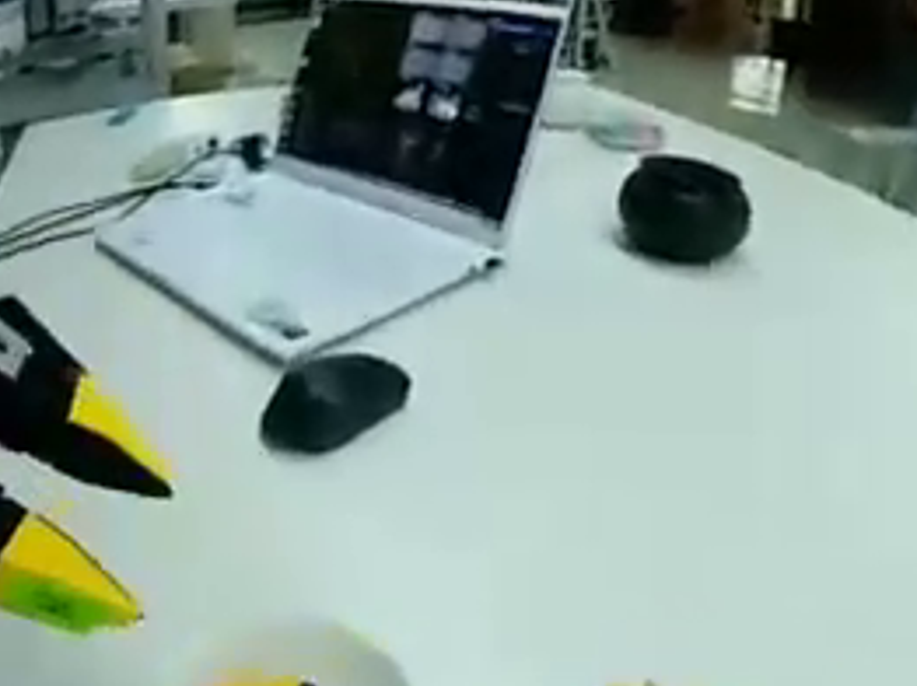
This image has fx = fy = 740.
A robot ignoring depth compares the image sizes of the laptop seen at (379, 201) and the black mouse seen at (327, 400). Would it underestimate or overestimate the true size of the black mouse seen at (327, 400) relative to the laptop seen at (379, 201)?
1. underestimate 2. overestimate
2
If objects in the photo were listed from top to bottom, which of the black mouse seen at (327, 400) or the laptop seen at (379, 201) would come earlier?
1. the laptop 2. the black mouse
1
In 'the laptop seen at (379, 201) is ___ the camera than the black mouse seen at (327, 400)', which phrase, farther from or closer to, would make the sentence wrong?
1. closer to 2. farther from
1
